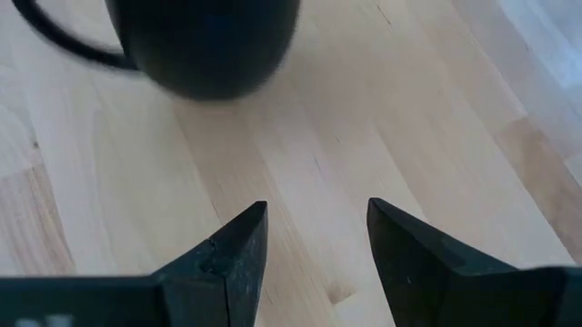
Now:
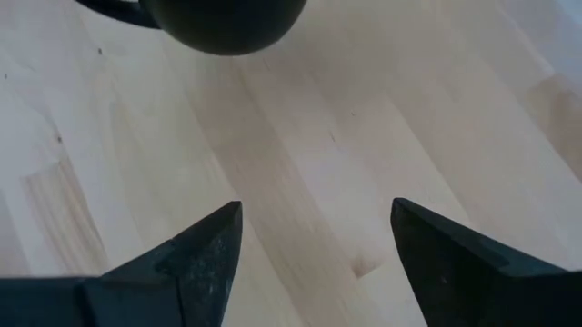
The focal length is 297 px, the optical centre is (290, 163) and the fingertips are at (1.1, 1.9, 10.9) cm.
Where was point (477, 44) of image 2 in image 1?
[458, 81]
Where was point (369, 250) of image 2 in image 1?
[345, 275]
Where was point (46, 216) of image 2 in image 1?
[13, 224]
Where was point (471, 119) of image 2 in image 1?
[448, 151]
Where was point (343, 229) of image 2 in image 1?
[321, 253]
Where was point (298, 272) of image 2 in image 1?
[274, 296]
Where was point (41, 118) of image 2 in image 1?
[18, 122]
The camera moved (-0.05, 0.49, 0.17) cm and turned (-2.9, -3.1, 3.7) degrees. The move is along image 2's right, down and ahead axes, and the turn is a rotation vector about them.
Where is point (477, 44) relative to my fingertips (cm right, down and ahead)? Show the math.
Match in image 1: (458, 81)
Lens distortion: small
Corrected for the turn = (458, 81) rotated by (2.9, 3.1, -3.7) degrees = (476, 50)
Disparity in y = 50 - 44 = 6 px, too small to triangulate
Depth ≈ 24.9 cm
Right of the camera ≈ 15.9 cm
Down from the camera ≈ -10.2 cm
From the fingertips = (right, down, depth) - fingertips = (15.9, -10.2, 24.9) - (1.1, 1.9, 10.9) = (14.8, -12.1, 14.0) cm
Is that point where the fingertips would close? no
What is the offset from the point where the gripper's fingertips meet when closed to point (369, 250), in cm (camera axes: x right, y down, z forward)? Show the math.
Match in image 1: (345, 275)
Lens distortion: small
Corrected for the turn = (345, 275) rotated by (2.9, 3.1, -3.7) degrees = (367, 255)
Disparity in y = 255 - 250 = 5 px, too small to triangulate
Depth ≈ 20.4 cm
Right of the camera = (x - centre x) × depth / focal length = (369 - 290) × 20.4 / 297 = 5.4 cm
Down from the camera = (y - centre y) × depth / focal length = (250 - 163) × 20.4 / 297 = 6.0 cm
From the fingertips = (right, down, depth) - fingertips = (5.4, 6.0, 20.4) - (1.1, 1.9, 10.9) = (4.3, 4.1, 9.5) cm
Is that point where the fingertips would close? no
